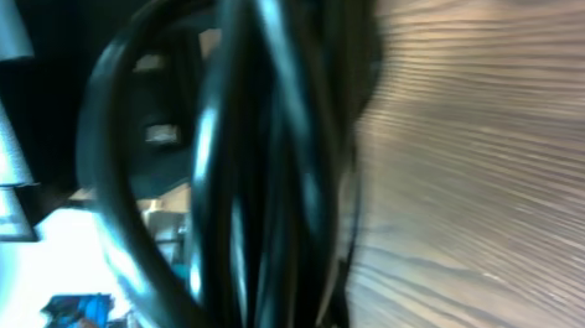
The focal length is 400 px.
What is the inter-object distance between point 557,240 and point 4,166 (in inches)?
8.64

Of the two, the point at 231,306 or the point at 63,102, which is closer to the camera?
the point at 231,306

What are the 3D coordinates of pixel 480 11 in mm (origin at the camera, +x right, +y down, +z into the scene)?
(113, -92, 248)

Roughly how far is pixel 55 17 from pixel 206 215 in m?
0.063

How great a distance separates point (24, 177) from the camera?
0.292ft

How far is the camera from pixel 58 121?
0.098 meters

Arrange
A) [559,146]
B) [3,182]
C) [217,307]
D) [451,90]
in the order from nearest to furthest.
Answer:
[217,307]
[3,182]
[559,146]
[451,90]

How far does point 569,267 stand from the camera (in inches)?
7.40

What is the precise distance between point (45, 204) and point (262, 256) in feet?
0.212

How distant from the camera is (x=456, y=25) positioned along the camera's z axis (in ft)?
0.868

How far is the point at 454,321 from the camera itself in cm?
24.2

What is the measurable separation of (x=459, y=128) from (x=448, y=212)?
0.052m

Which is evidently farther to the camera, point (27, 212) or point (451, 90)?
point (451, 90)

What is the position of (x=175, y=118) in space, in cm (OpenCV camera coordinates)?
(-3.3, -1.3, 11.0)

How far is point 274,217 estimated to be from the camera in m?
0.072

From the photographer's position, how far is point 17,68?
8.4cm

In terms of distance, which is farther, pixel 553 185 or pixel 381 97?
pixel 381 97

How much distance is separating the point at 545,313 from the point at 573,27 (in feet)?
0.444

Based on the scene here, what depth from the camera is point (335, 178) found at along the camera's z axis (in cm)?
7.2

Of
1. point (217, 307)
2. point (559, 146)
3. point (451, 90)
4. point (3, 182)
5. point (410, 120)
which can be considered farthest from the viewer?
point (410, 120)

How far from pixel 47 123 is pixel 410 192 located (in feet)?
0.792

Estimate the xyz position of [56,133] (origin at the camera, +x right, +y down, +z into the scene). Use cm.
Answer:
(-6.0, -0.8, 9.8)

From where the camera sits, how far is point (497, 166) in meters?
0.227
